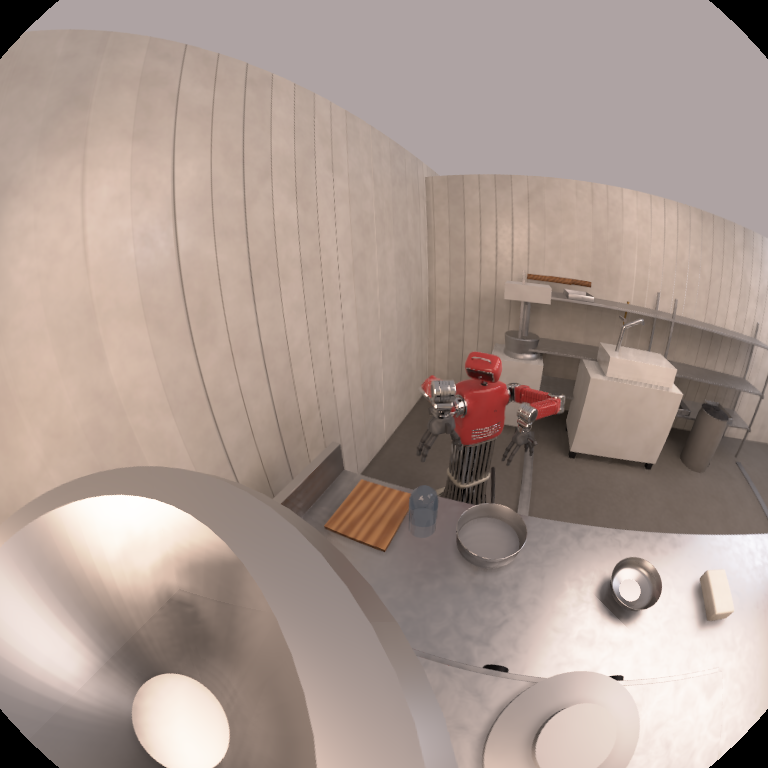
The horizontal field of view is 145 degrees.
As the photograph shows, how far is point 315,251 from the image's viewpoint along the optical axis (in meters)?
1.770

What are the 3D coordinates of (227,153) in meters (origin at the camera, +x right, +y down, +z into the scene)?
(-0.740, -1.089, 1.006)

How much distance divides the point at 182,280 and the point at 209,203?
0.377 m

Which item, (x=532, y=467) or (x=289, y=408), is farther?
(x=532, y=467)

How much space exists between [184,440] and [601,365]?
3457mm

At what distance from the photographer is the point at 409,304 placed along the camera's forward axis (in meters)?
3.354

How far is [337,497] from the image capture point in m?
1.423

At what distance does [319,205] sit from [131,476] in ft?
6.520

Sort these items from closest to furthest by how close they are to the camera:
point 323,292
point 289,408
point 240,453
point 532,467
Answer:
point 240,453 → point 289,408 → point 323,292 → point 532,467

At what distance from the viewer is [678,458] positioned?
7.798 ft

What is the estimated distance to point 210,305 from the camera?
3.873ft

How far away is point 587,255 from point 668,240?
3.891 ft

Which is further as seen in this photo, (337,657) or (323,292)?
(323,292)

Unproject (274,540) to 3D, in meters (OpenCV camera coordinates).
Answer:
(-0.048, 0.069, 0.116)

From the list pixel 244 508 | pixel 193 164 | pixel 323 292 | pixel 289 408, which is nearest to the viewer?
pixel 244 508

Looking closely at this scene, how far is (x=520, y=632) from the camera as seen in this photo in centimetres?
72.1

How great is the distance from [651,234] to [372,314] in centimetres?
348.4

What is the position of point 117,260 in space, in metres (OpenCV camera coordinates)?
(-0.967, -0.448, 0.733)

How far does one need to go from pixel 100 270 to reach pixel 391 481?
266.1 centimetres

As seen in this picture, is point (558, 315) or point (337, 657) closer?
point (337, 657)

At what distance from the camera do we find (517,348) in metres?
3.094

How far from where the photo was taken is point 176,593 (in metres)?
0.118

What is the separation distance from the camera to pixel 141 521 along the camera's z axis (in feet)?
0.418
